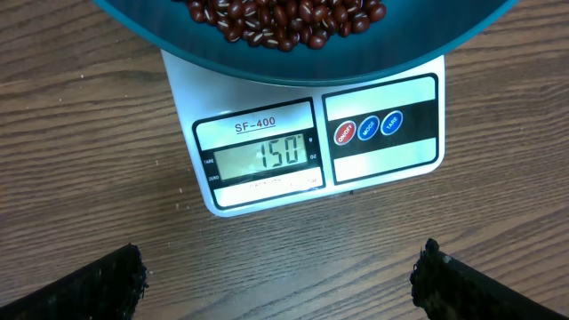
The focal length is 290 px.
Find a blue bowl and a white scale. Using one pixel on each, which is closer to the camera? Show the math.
Blue bowl: at (425, 27), depth ≈ 10.4 cm
White scale: at (291, 145), depth ≈ 17.1 cm
Depths: 10.4 < 17.1
Closer to the camera: blue bowl
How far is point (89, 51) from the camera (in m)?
0.17
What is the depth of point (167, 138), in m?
0.18
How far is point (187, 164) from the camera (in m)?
0.18
